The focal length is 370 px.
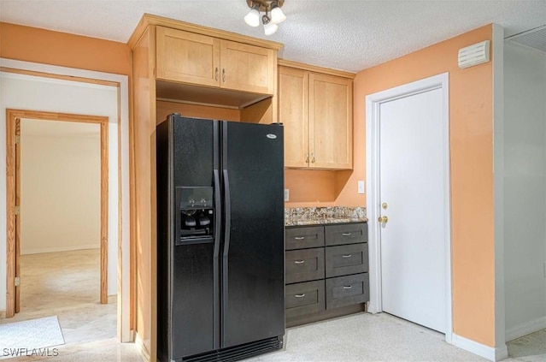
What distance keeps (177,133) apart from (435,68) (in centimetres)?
215

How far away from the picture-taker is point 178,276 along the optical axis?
7.84 ft

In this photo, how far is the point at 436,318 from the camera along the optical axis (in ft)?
10.2

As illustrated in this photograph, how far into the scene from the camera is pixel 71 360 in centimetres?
261

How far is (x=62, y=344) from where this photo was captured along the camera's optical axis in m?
2.90

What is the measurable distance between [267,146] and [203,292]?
1094mm

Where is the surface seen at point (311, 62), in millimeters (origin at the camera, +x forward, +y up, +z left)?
(3517, 1116, -364)

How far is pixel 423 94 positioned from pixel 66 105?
3.51m

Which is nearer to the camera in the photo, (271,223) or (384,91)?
(271,223)

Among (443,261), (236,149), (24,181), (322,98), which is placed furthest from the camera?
(24,181)

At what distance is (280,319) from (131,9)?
2358 millimetres

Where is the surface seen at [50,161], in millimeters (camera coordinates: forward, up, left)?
(7045, 373, 4214)

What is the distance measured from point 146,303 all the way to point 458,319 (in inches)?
91.8

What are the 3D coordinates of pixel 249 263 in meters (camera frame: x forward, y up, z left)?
(2.62, -0.58, 0.16)

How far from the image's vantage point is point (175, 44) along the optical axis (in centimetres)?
258

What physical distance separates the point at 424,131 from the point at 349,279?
4.92ft

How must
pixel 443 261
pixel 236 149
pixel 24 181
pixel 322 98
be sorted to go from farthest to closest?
pixel 24 181 > pixel 322 98 > pixel 443 261 > pixel 236 149

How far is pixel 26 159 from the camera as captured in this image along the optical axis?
22.5 ft

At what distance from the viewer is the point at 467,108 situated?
2.80 metres

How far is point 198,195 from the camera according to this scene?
2459 mm

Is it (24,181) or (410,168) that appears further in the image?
(24,181)

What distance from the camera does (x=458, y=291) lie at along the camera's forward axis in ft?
9.38

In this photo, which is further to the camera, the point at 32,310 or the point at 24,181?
the point at 24,181
